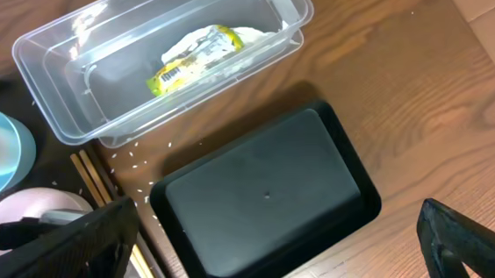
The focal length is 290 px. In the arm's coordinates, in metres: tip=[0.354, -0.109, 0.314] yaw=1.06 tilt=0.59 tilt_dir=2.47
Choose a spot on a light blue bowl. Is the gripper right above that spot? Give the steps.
Light blue bowl: pixel (16, 149)
Going straight down, the gripper lands at: (250, 176)
Offset right in the picture ≈ -0.290 m
Offset up in the picture ≈ 0.033 m
Picture right, in the arm's axes = (cos(yaw), sin(yaw)) = (cos(1.06), sin(1.06)) = (0.489, 0.872)
Picture up, in the arm's axes = (-sin(yaw), cos(yaw)) = (-0.872, 0.489)
Move = offset right * picture right + offset up * picture up = -0.290 * (0.489, 0.872) + 0.033 * (-0.872, 0.489) = (-0.171, -0.237) m
Target = tip + move = (0.354, -0.109) + (-0.171, -0.237) = (0.183, -0.346) m
Length of the move = sqrt((-0.171)^2 + (-0.237)^2) = 0.292 m
Lined up (within 0.02 m)? 0.292 >= 0.02, so no
